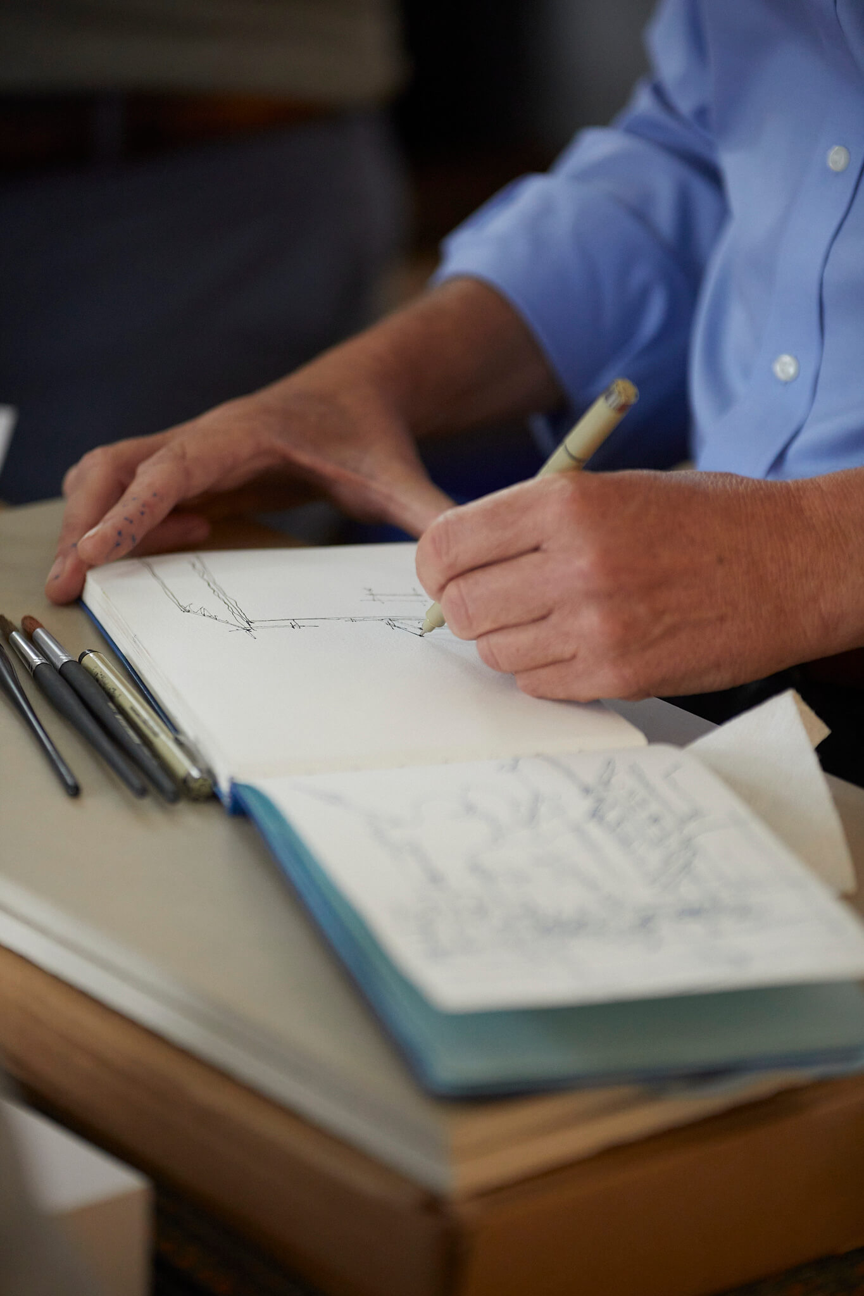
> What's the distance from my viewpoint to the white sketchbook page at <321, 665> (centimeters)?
Its depth is about 63.0 cm.
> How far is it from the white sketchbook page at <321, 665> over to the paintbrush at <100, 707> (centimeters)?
Around 8.0 cm.
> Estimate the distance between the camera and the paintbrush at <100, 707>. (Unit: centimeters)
Around 60.9 cm.
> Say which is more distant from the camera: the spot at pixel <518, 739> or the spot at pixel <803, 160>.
That would be the spot at pixel <803, 160>.
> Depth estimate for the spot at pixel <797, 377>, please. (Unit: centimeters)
It's about 80.2 cm away.
